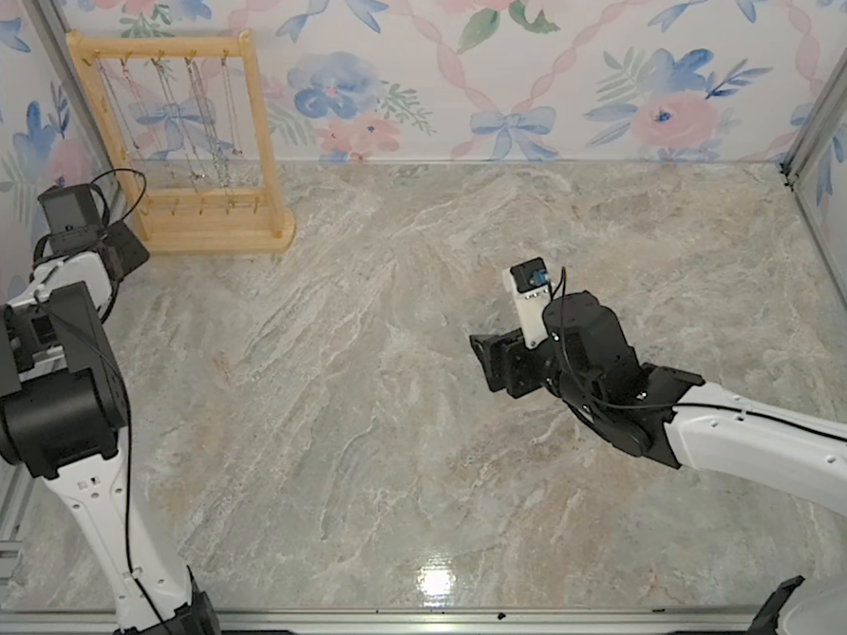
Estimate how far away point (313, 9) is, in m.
1.04
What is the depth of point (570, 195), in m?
1.20
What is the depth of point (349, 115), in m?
1.19
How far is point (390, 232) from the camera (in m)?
1.15
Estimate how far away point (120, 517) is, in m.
0.60
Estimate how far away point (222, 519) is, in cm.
85.9
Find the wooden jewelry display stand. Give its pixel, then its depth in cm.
(243, 221), 112.8 cm
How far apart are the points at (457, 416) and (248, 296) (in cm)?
36.3
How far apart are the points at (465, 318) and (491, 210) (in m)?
0.22
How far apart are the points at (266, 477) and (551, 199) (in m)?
0.63
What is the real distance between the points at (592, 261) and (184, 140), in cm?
72.1
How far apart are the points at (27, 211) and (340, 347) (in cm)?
48.3
